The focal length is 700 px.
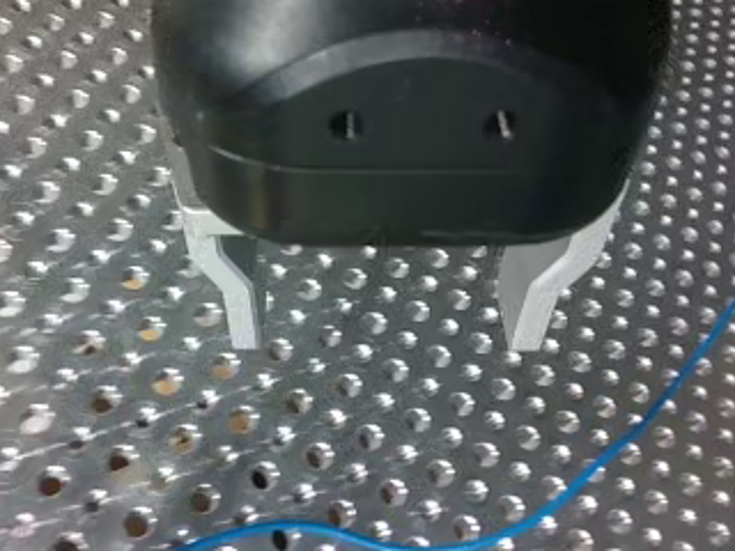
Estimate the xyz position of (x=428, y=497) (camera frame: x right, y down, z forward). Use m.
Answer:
(0.021, 0.076, 0.239)

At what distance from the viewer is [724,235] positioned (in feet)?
1.180

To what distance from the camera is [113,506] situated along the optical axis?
0.203 metres

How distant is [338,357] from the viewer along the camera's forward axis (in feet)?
0.831

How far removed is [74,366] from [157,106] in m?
0.114

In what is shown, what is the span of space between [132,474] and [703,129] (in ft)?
1.139

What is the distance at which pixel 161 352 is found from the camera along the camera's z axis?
23.1cm

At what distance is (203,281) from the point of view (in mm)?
249

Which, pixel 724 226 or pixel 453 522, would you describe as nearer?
pixel 453 522

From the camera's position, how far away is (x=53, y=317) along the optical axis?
22.4 cm

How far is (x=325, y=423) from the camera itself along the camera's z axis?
0.239m

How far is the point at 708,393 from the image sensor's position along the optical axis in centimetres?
30.6

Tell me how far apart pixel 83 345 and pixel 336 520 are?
0.100m

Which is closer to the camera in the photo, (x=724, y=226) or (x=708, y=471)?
(x=708, y=471)

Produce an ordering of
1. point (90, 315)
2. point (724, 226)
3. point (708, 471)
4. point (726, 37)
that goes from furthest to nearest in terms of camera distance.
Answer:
point (726, 37), point (724, 226), point (708, 471), point (90, 315)

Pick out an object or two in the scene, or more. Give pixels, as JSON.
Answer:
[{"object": "blue cable", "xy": [651, 418]}]

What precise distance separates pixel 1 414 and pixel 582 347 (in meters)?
0.218

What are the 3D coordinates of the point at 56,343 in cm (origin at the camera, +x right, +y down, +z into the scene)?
(-10.0, 2.2, 22.0)
